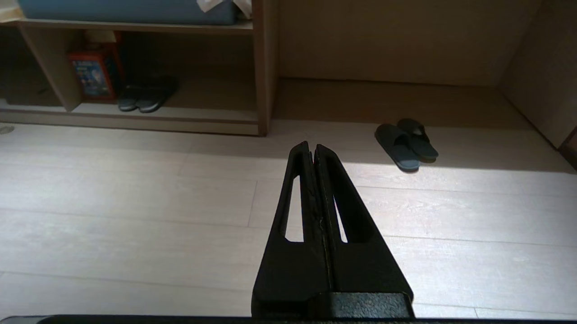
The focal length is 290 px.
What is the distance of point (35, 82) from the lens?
4.464 feet

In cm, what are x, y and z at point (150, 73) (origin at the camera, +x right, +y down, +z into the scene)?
(-69.1, -44.2, 144.5)

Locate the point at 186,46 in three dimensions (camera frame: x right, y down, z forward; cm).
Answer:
(-52.5, -59.2, 147.7)

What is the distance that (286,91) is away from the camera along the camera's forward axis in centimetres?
147.7

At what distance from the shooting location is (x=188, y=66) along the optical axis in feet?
4.956

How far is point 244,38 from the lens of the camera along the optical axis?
4.694ft

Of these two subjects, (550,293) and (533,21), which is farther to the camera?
(533,21)

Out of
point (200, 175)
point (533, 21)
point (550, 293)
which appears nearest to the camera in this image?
point (550, 293)

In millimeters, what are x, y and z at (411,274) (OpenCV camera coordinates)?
(331, 303, 777)

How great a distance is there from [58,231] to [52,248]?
57mm

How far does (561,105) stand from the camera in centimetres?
113.6

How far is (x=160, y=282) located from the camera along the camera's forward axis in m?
0.750

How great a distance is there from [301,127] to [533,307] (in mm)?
930

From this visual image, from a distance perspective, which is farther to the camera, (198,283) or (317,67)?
(317,67)

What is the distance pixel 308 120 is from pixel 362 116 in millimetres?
253

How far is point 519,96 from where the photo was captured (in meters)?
1.359

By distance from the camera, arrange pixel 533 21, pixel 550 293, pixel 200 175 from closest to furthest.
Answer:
pixel 550 293 < pixel 200 175 < pixel 533 21

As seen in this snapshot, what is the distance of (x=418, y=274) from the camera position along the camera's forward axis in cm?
77.8

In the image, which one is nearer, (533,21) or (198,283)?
(198,283)

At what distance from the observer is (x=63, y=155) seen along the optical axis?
1.103 m

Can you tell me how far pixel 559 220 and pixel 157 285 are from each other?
1218 millimetres

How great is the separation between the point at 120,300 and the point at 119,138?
2.315 ft

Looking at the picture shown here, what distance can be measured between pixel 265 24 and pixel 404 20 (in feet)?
2.506
